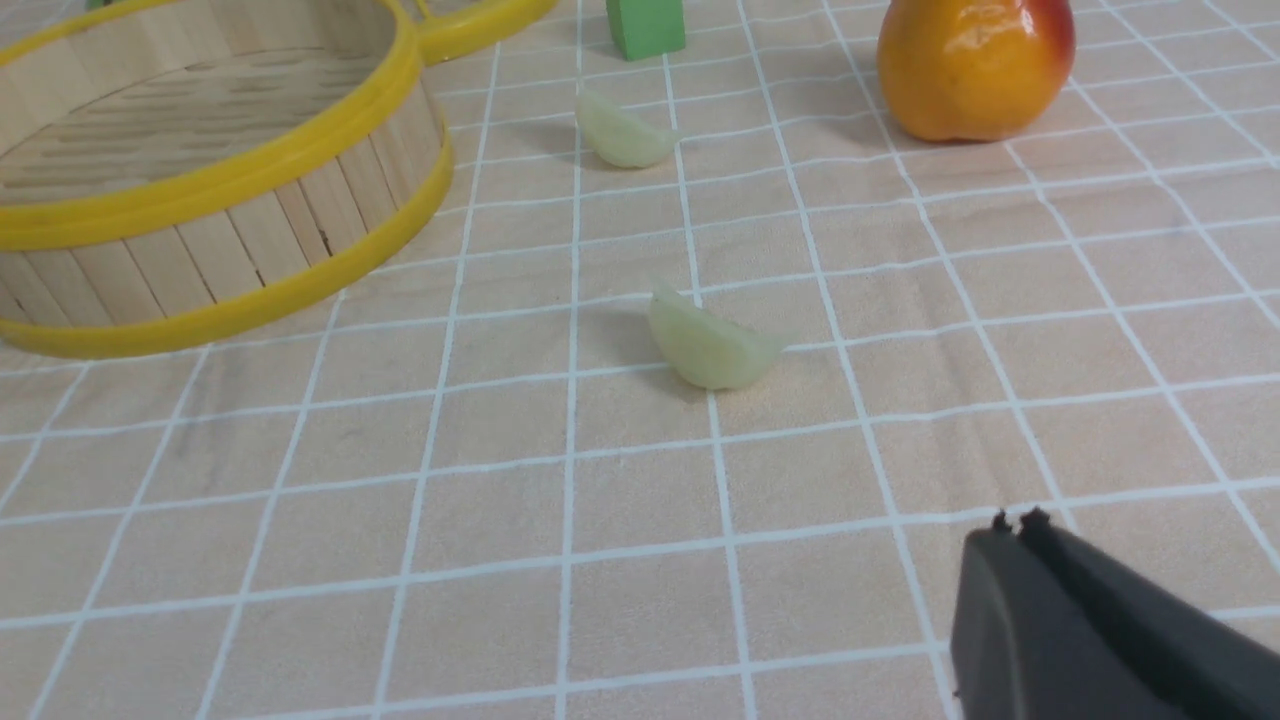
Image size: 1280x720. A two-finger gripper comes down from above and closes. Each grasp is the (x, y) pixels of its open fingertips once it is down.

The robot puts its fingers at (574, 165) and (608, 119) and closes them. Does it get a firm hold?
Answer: Yes

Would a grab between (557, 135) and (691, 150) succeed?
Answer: Yes

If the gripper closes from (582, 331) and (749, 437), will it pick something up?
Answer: No

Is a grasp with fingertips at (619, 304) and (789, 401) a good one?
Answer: Yes

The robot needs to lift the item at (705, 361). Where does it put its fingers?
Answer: [[666, 429], [726, 292]]

